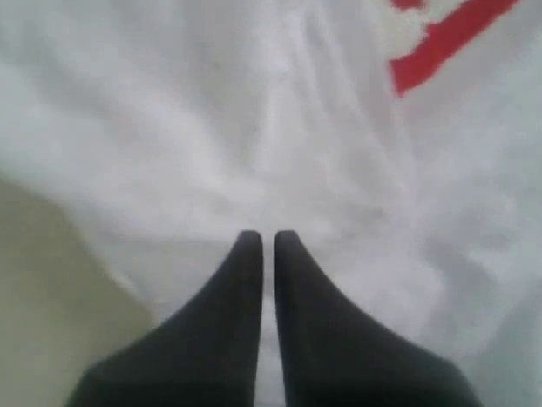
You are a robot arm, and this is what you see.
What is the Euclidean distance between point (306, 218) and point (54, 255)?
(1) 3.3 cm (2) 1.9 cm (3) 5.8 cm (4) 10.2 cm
4
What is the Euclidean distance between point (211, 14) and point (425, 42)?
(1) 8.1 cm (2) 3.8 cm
1
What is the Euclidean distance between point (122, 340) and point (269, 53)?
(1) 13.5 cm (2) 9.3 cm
1
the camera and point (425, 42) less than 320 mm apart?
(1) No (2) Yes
2
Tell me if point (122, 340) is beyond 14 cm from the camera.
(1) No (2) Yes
2
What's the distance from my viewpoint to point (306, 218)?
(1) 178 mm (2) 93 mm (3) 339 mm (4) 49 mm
1
